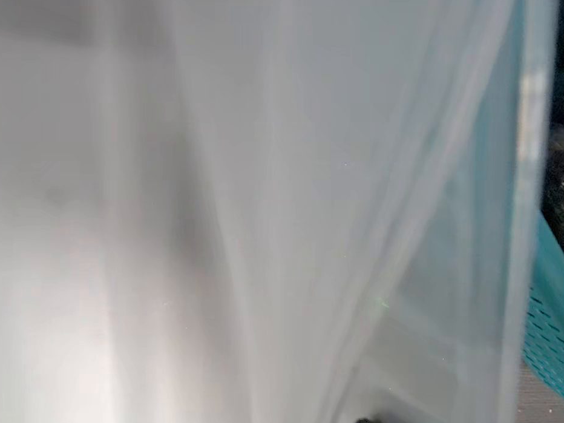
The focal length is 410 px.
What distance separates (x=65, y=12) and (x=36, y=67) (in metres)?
0.02

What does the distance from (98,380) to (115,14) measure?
0.14m

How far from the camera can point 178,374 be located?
17.8 cm

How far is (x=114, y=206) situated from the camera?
0.16 m

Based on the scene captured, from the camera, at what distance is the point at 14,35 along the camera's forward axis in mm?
145

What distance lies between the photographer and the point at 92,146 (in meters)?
0.16

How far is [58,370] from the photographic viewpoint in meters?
0.15

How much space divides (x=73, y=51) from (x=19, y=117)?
1.17 inches

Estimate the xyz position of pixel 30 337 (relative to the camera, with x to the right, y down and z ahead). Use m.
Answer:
(-0.094, 0.045, 0.150)

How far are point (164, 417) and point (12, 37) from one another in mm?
152

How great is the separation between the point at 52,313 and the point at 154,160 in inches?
2.66

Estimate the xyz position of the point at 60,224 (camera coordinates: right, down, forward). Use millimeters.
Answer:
(-83, 5, 153)

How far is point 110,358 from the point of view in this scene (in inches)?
6.44

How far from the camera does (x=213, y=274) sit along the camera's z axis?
0.18 metres

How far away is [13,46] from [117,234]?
7.0 centimetres

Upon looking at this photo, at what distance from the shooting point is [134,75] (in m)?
0.16

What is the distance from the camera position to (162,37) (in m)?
0.17

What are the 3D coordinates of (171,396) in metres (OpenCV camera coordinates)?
(-0.049, 0.078, 0.177)
